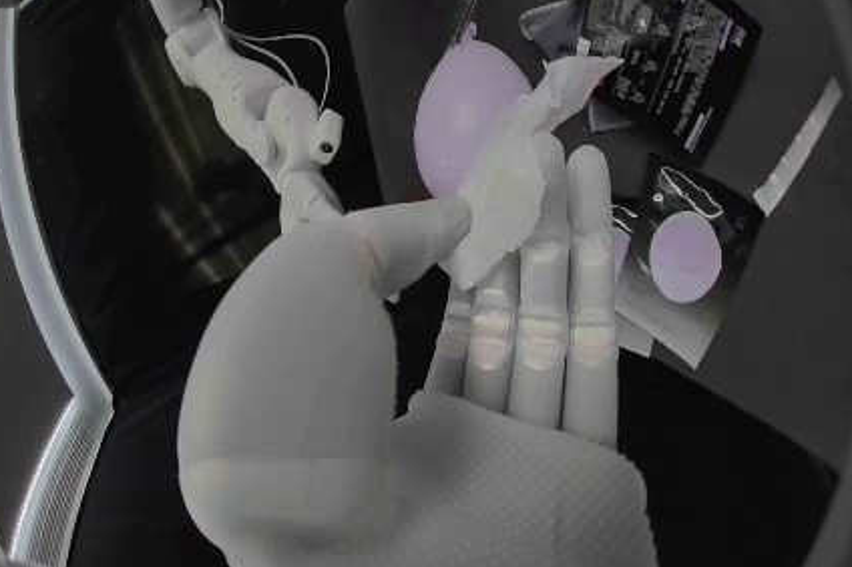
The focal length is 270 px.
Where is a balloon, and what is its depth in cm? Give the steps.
Pixel: (463, 115)
Edge pixels: (418, 163), (502, 52)
Span in pixels = √((502 − 418)² + (163 − 52)²) = 139 px
Actual span ≈ 14.2 cm
Distance = focal length × actual span / span in pixels = 270 × 14.2 / 139 = 27.6 cm
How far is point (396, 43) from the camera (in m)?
0.510
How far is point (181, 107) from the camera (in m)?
0.811
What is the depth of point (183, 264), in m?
0.954
